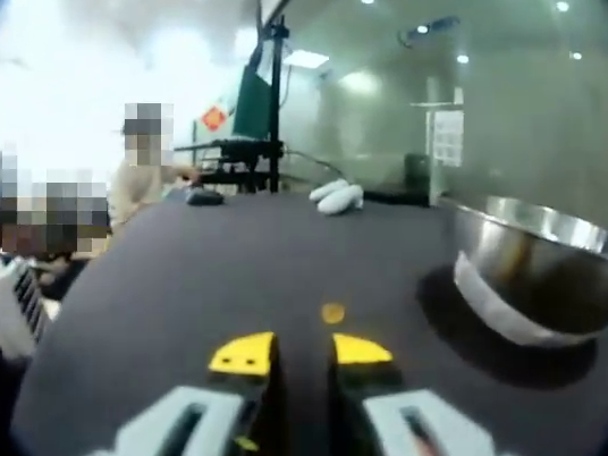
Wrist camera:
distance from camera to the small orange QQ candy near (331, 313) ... 16.4 cm
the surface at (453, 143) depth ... 49.3 cm
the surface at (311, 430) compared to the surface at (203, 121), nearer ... the surface at (311, 430)
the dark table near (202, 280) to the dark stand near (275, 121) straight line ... 76.0 cm
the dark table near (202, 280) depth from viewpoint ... 20.8 cm
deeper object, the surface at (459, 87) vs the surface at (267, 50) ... the surface at (267, 50)
